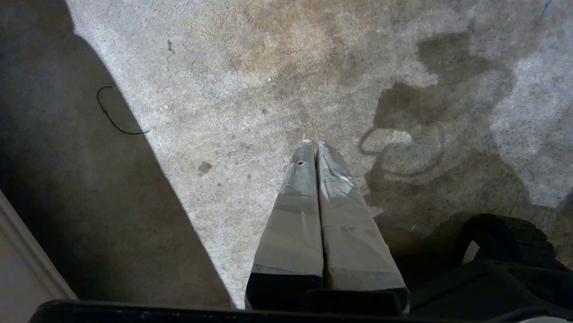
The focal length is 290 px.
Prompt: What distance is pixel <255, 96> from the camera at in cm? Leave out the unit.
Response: 44.4

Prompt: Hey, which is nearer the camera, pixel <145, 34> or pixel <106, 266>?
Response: pixel <145, 34>

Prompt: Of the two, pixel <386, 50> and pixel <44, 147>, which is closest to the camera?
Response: pixel <386, 50>

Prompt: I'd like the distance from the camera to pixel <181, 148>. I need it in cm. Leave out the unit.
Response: 47.6

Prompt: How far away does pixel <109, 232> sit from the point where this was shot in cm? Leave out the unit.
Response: 53.2

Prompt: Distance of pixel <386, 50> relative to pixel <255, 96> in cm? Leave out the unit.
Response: 20.3

